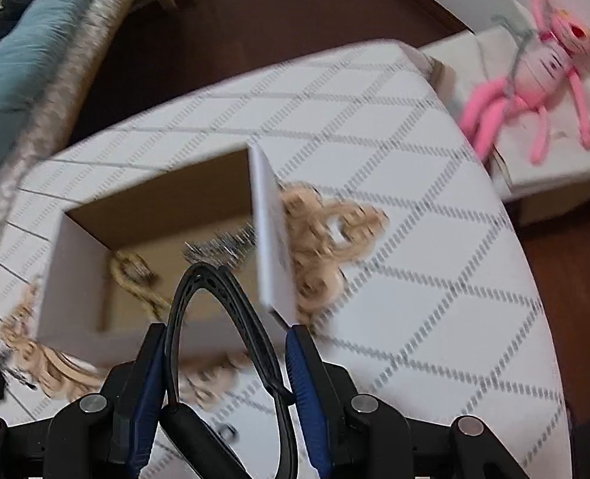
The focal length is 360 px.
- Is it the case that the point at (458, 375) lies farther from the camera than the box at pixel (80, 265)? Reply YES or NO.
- NO
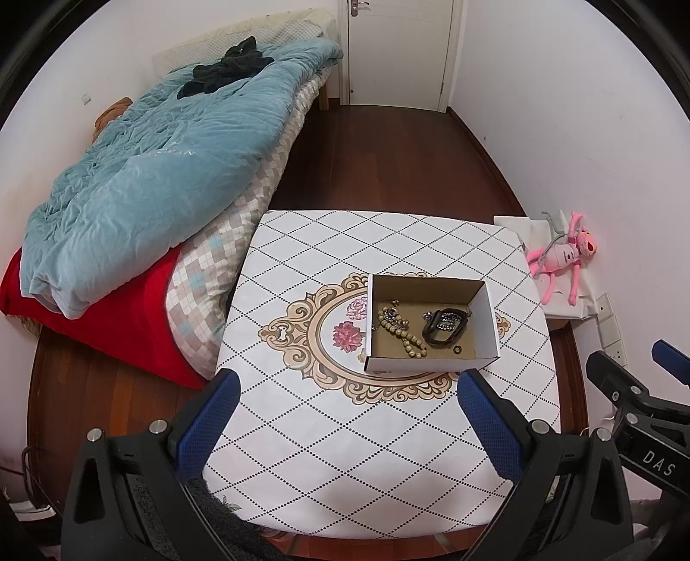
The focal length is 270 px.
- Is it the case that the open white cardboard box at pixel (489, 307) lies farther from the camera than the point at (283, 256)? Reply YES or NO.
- NO
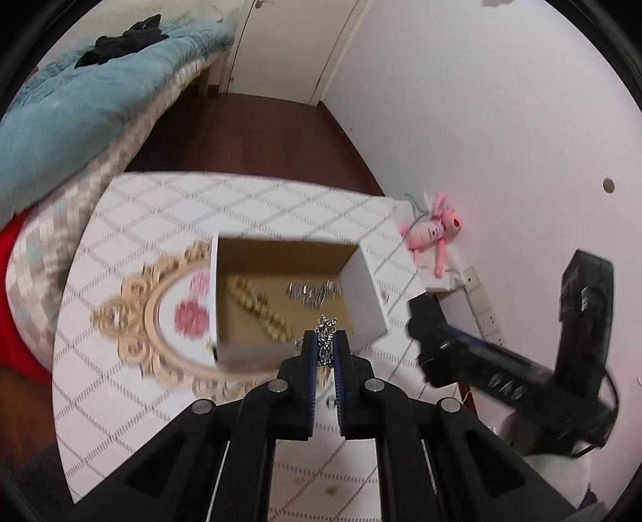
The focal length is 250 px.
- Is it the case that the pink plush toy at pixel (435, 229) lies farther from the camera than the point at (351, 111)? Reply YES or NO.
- NO
